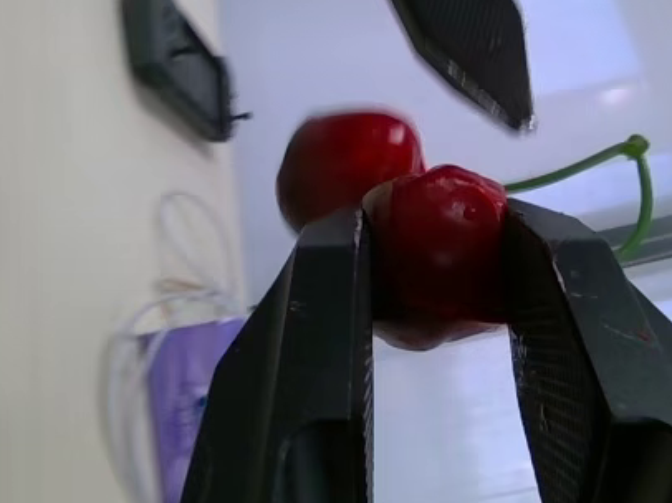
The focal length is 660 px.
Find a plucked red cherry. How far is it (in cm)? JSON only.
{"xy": [345, 153], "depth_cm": 11.5}
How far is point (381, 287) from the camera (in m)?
0.094
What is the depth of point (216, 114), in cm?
61.3
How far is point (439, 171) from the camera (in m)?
0.098
